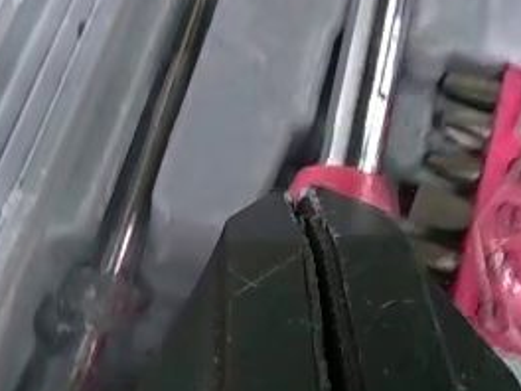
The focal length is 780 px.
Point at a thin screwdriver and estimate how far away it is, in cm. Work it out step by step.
Position in the image: (81, 380)
Edge pixels: (63, 284), (145, 306)
Span in the image = √((145 - 63)² + (306 - 284)²) = 85 px
True span ≈ 1.2 cm
Depth = focal length · true span / span in the image = 780 · 1.2 / 85 = 11.0 cm
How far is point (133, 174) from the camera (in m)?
0.114
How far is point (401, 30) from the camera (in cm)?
12.5
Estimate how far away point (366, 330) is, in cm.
6.6
